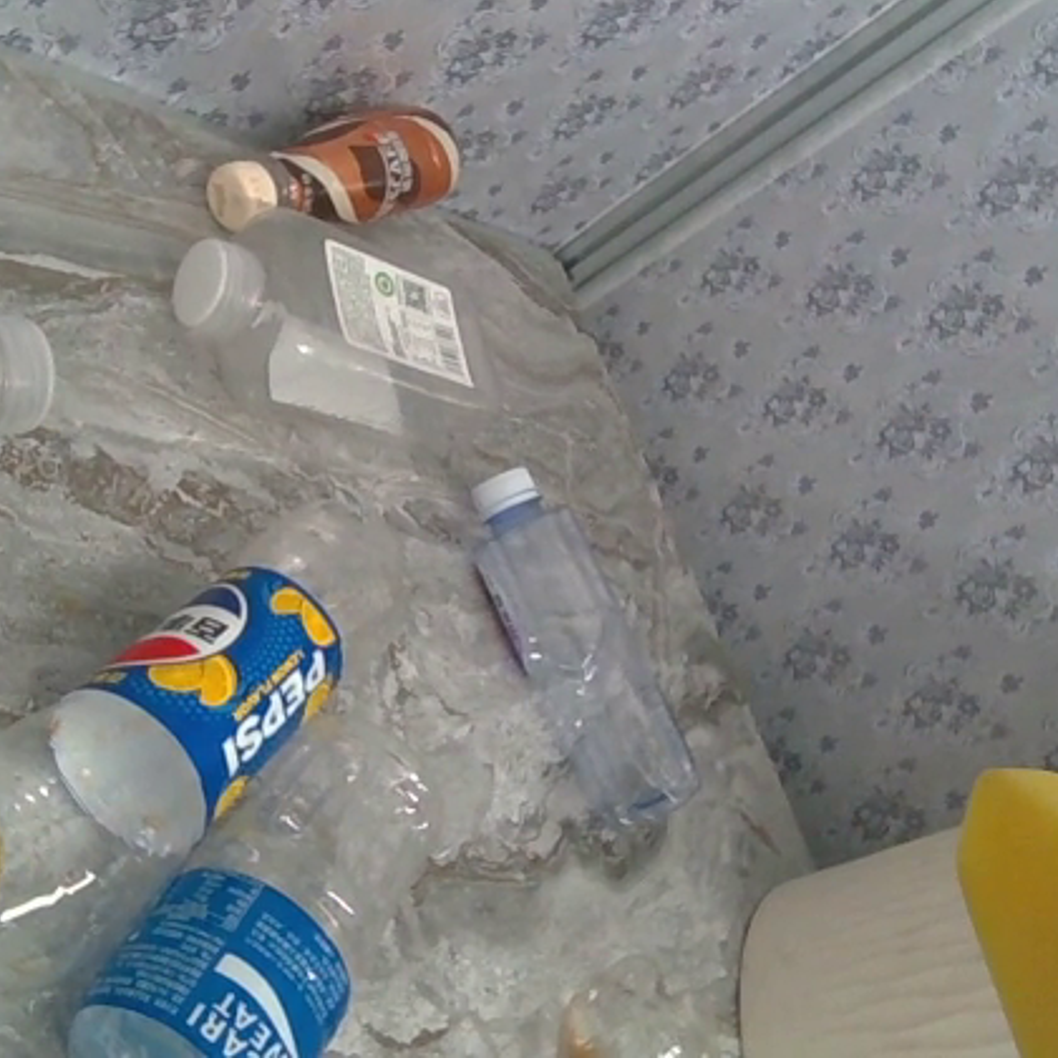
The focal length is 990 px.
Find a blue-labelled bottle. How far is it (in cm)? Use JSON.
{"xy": [243, 963], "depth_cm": 25.6}
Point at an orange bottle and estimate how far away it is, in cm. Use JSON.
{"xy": [366, 164], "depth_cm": 52.1}
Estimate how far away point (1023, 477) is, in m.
0.635
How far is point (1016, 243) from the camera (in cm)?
64.5
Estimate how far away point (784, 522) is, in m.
0.734
